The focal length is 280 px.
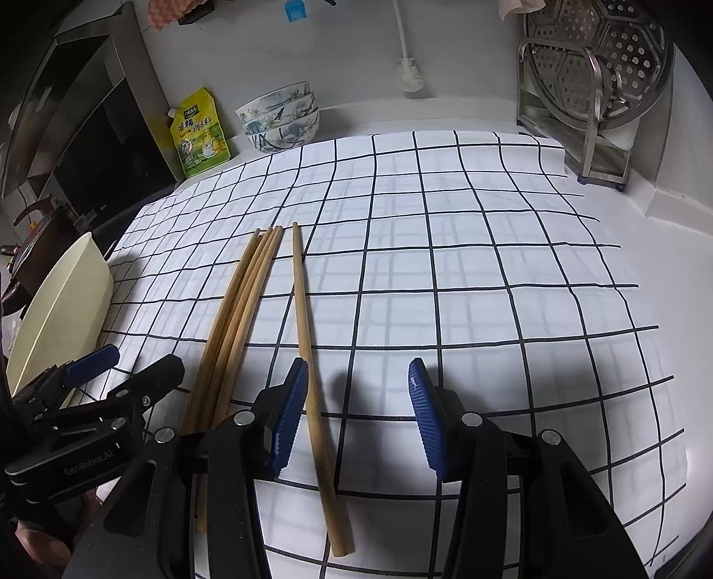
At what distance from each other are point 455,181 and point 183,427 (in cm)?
29.6

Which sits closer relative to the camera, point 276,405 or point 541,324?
point 276,405

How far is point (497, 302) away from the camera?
0.148m

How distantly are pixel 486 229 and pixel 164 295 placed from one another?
0.290m

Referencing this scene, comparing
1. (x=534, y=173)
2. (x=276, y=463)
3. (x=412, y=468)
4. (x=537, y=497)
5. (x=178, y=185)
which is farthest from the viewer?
(x=178, y=185)

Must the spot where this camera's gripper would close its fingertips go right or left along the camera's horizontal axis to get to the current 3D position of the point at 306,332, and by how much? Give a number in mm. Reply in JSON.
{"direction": "left", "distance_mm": 32}

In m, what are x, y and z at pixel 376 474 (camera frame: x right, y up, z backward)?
(0.008, -0.077, -0.107)

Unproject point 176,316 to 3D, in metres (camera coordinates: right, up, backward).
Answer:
(-0.155, -0.010, -0.196)

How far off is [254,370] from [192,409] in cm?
5.0

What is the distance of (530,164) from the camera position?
0.227 meters

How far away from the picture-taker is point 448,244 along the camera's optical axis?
183mm

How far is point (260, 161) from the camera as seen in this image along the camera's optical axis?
1.053ft

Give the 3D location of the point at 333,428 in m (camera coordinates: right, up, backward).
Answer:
(-0.012, -0.061, -0.125)

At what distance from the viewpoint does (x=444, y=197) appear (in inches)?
8.63

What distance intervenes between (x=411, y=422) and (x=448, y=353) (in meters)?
0.041

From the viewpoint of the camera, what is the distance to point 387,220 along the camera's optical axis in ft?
0.698

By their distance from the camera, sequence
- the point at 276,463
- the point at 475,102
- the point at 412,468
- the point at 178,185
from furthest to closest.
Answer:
the point at 178,185 > the point at 475,102 > the point at 412,468 > the point at 276,463

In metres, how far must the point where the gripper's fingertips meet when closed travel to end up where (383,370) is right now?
0.015

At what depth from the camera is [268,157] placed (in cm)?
31.9

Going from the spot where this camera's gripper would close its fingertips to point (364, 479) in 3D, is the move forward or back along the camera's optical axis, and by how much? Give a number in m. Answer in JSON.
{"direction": "back", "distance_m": 0.023}

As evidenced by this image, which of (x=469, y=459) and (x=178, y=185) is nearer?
(x=469, y=459)

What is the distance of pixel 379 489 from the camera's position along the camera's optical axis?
102 mm

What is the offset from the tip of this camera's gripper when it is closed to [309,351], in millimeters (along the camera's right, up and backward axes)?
(-29, 10, -23)

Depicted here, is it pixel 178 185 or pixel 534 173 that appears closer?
pixel 534 173

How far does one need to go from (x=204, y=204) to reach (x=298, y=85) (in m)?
0.208

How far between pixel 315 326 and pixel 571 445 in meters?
0.160

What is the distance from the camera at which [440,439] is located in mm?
71
